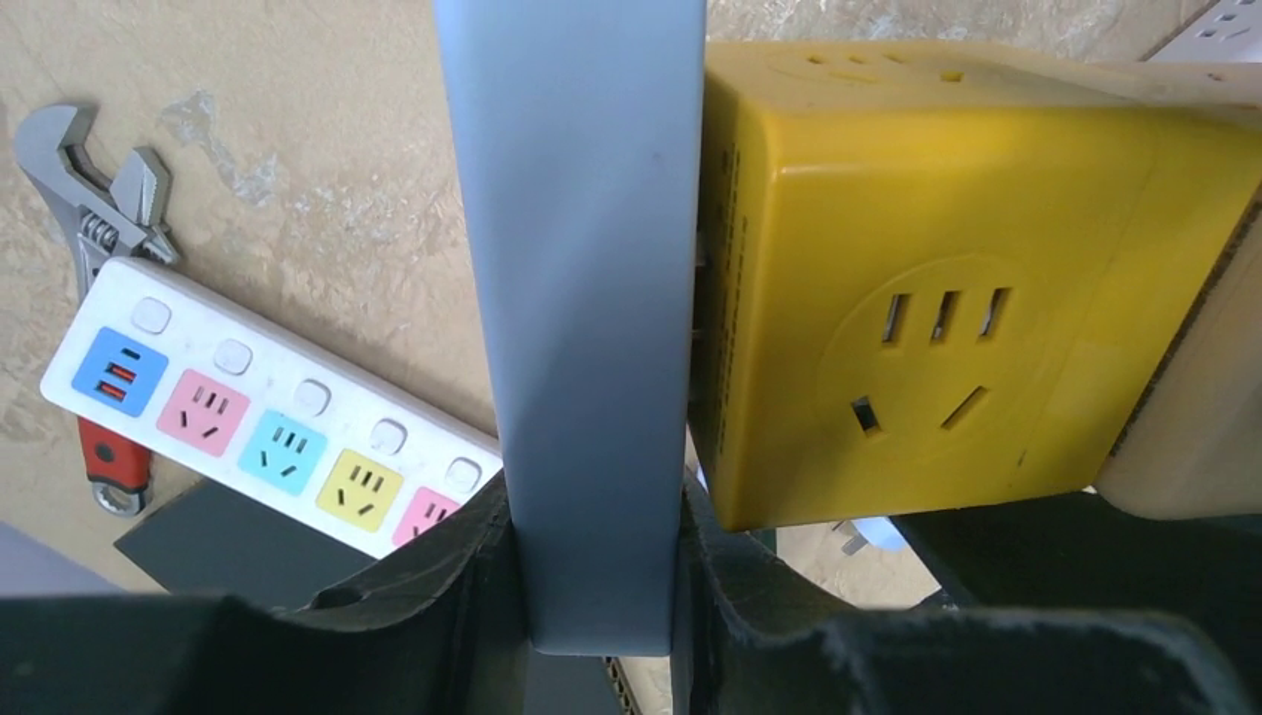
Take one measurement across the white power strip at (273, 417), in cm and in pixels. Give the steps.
Real size: about 8.1 cm
Edge pixels: (237, 491), (311, 344)
Size in the image = sqrt((311 - 237)^2 + (491 - 344)^2) = 165 px
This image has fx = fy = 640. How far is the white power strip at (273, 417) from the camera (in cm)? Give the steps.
Depth = focal length * real size / size in the image = 640 * 8.1 / 165 = 31.4 cm
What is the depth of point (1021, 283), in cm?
7.2
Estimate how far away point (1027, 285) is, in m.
0.072
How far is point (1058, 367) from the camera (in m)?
0.080
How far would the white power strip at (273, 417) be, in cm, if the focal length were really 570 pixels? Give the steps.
Depth = focal length * real size / size in the image = 570 * 8.1 / 165 = 28.0 cm
